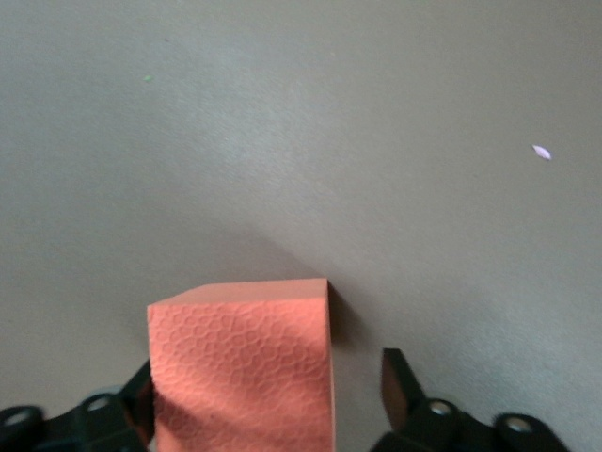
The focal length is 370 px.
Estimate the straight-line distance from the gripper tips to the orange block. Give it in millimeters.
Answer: Approximately 51 mm
